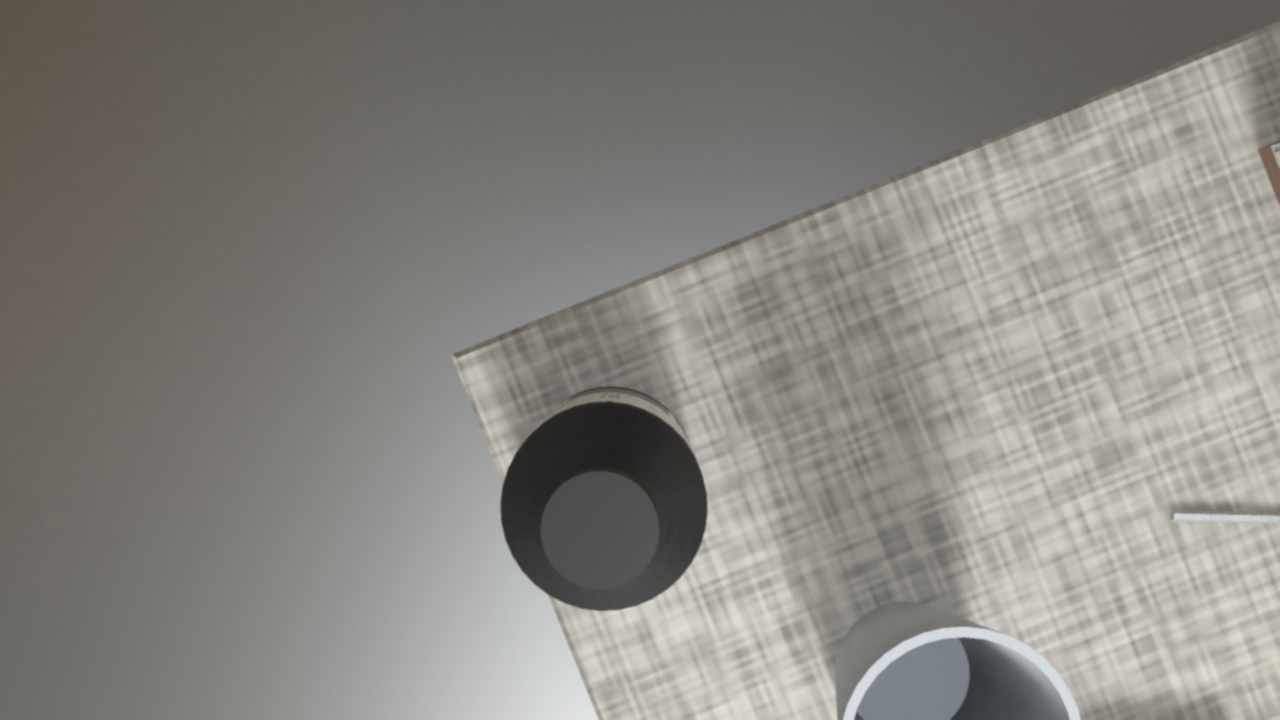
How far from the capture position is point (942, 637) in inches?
20.52

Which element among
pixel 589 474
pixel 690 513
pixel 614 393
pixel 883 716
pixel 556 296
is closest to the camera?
pixel 589 474

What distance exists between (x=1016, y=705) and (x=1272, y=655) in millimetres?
116

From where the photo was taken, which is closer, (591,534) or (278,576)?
(591,534)

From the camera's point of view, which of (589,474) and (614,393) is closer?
(589,474)

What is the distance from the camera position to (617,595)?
1.637 ft

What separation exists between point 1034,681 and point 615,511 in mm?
163

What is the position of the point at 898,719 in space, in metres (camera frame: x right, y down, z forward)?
(0.090, 0.125, 0.630)

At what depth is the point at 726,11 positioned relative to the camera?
1.329 metres

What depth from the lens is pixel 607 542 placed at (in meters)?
0.459

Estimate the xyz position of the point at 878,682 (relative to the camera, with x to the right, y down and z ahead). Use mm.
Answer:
(83, 112, 629)

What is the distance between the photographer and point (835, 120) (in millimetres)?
1331

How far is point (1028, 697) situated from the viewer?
0.561 meters

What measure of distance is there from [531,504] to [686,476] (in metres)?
0.044

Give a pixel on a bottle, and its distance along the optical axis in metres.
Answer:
(605, 501), 0.458 metres

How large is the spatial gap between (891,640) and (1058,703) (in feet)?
0.168

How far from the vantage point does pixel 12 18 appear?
1.329m

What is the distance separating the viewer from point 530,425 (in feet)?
2.069
